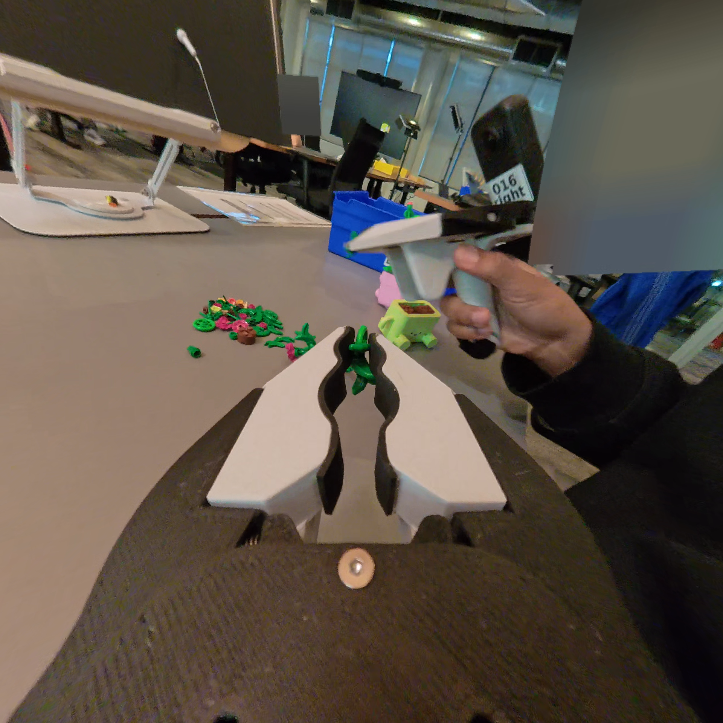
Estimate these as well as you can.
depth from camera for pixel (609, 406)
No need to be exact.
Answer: 26 cm
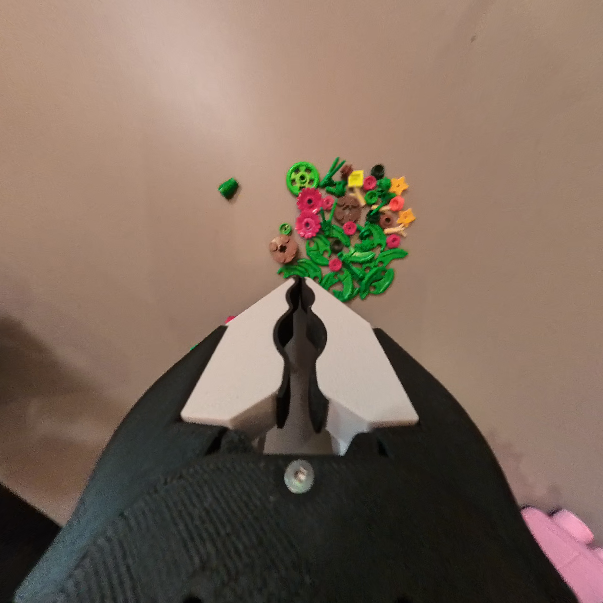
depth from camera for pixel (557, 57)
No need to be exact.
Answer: 13 cm
